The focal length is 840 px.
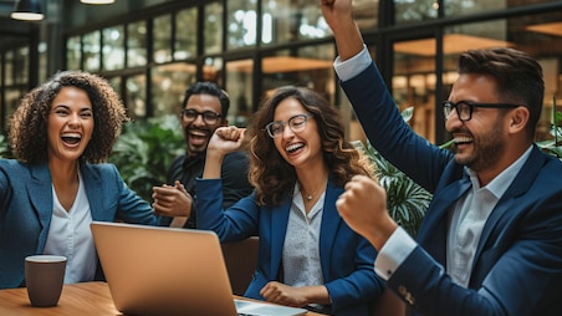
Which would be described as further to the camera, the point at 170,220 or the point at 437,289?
the point at 170,220

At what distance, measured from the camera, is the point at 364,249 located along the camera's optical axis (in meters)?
2.65

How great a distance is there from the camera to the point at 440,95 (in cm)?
771

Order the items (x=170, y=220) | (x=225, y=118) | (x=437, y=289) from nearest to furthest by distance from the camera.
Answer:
(x=437, y=289), (x=170, y=220), (x=225, y=118)

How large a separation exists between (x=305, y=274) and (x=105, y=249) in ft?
2.84

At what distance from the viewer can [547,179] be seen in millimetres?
1946

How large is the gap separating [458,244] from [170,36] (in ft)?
32.9

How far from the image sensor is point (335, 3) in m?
2.27

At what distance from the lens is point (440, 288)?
5.51 feet

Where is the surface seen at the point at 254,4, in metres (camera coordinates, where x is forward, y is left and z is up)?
(10.16, 0.32, 1.87)

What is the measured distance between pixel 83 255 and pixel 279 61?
7.16m

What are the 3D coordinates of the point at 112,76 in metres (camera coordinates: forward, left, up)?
(13.35, 2.71, 1.31)

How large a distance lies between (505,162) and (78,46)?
12816 mm

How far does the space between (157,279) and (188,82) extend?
966 cm

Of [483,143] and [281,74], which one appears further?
[281,74]

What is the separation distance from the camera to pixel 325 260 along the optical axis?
264 cm

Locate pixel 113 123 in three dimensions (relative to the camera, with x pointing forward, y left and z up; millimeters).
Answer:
(3143, 632, 129)

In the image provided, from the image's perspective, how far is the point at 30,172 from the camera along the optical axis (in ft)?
9.45

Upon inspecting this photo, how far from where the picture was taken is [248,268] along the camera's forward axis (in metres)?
2.89

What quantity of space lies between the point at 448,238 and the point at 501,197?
0.78ft

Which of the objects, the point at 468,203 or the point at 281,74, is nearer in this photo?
the point at 468,203

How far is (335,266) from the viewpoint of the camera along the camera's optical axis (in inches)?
104

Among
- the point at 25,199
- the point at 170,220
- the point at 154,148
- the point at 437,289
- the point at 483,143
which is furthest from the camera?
the point at 154,148
